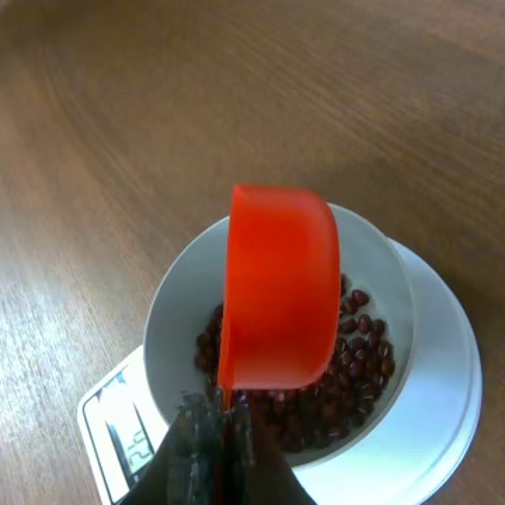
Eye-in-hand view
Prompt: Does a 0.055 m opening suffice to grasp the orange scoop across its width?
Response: yep

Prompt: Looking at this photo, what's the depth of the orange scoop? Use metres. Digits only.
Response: 0.098

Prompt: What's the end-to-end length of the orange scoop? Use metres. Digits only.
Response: 0.048

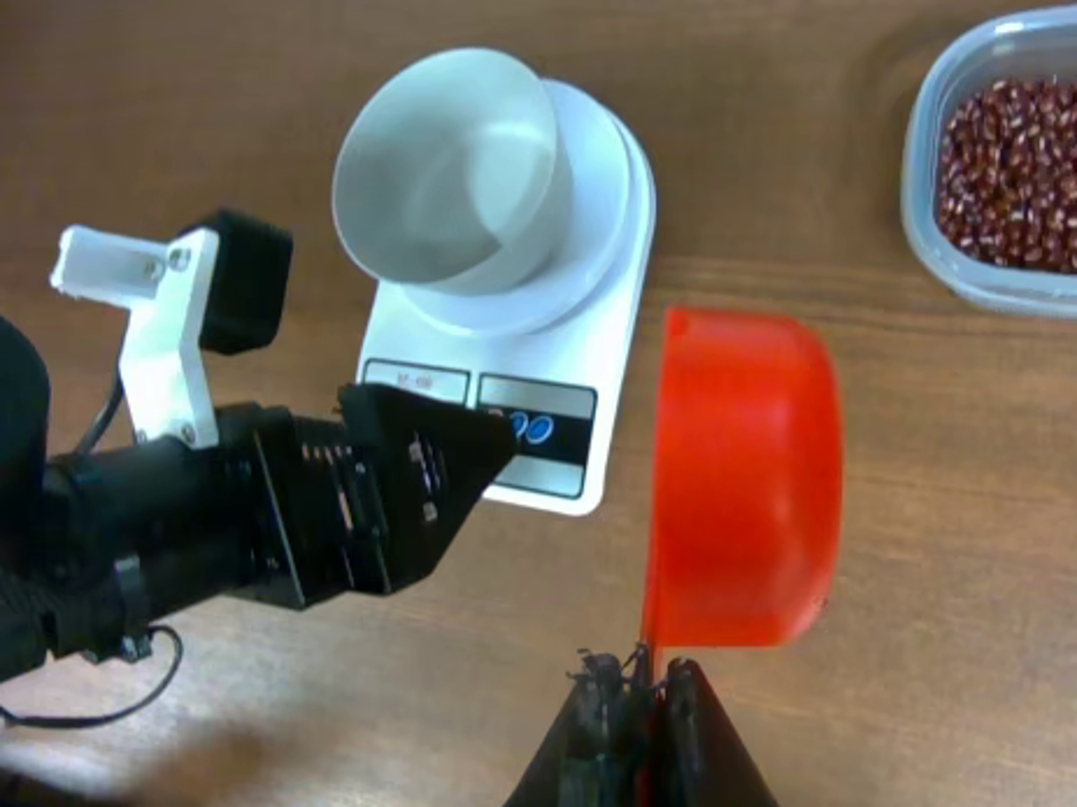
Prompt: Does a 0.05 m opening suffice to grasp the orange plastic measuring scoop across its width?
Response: yep

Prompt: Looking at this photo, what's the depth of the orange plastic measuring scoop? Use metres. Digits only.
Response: 0.094

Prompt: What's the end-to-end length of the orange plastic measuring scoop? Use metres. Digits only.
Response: 0.045

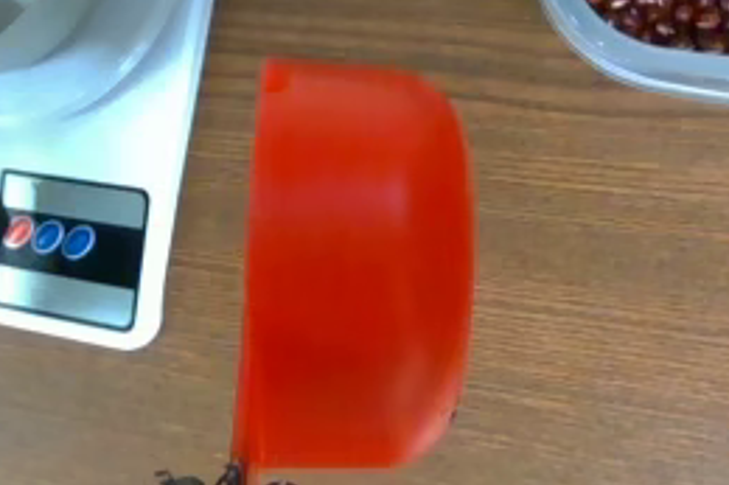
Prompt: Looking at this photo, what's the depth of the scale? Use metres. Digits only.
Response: 0.366

